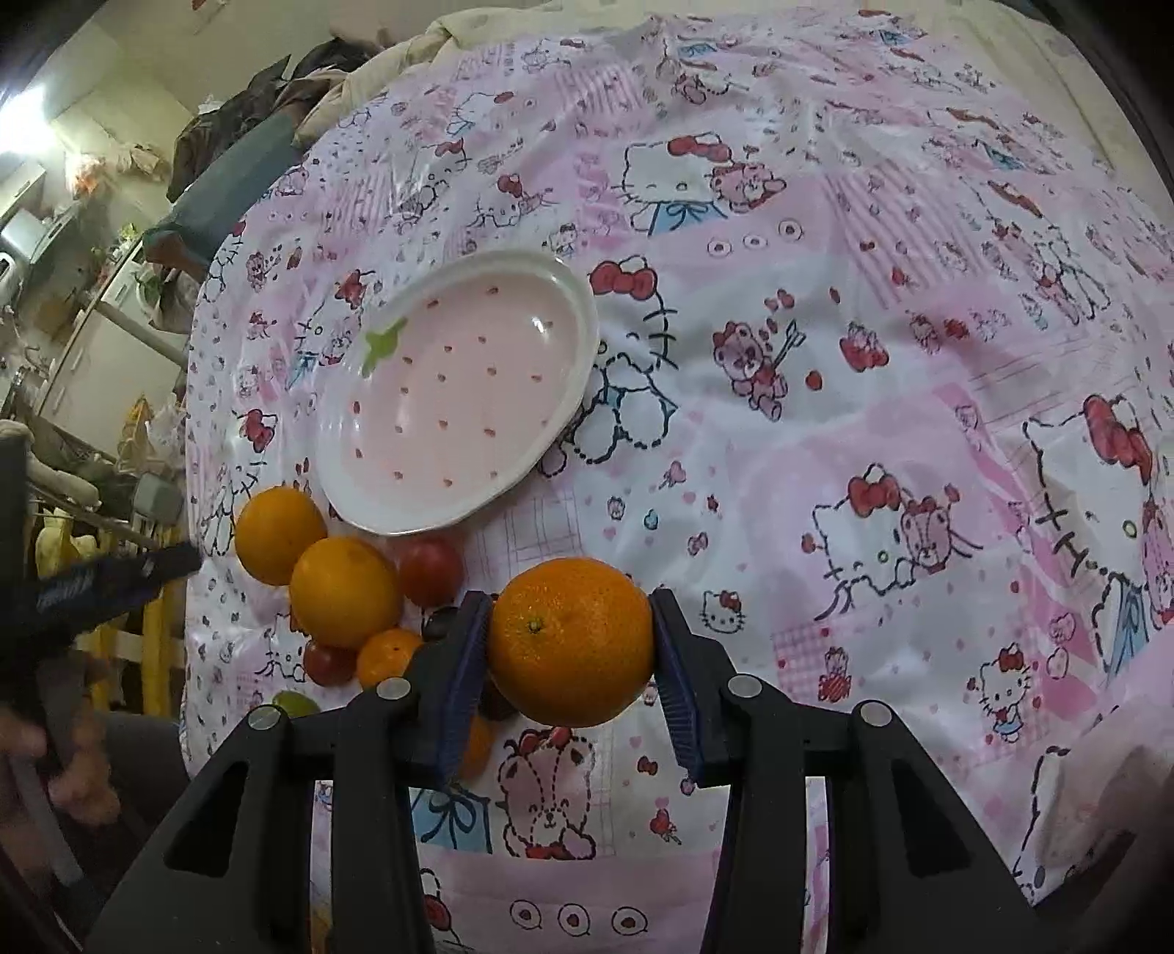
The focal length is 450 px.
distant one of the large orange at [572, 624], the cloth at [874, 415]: the cloth
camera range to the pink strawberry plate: 11 in
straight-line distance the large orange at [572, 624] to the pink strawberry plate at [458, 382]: 8 in
